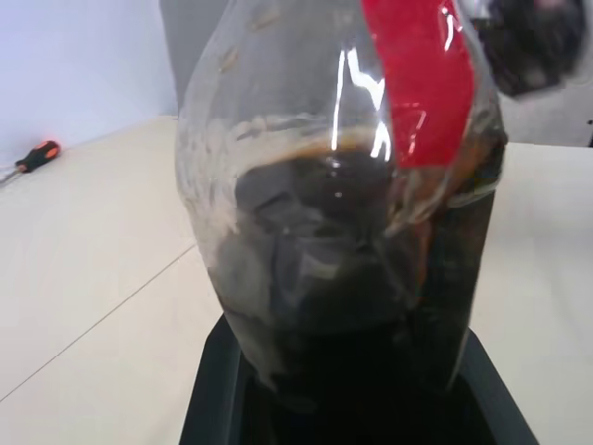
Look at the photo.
<question>what depth is pixel <485, 383> at</question>
<answer>6.6 cm</answer>
<question>Does pixel <13, 181> fall at a range of less than 30 cm from the camera? Answer yes or no.</question>
<answer>no</answer>
<question>Give me the direct distance from pixel <101, 357> to pixel <132, 291>.</question>
<answer>6.1 cm</answer>
<question>What distance is pixel <101, 357> from the camera at?</question>
<answer>21.8 cm</answer>
<question>Which has the larger depth value, pixel <567, 336> or pixel <132, 291>?</question>
<answer>pixel <132, 291></answer>
<question>How far back from the lens is pixel <157, 280>?</question>
<answer>28.3 cm</answer>
<question>Estimate the distance from the camera to pixel <548, 263>.</question>
<answer>27.4 cm</answer>
